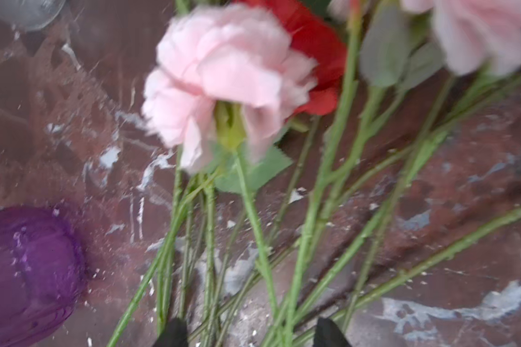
1. is the red bloom at (329,72) sitting to the right of the fingers? Reply YES or NO.
YES
2. With the red bloom at (329,72) as the goal, is the required motion of the pink bloom at (227,57) to the left or to the right in the image?
Right
3. Does a forward translation of 2 inches carry the gripper's fingertips past the point level with the red bloom at (329,72)? Reply YES or NO.
NO
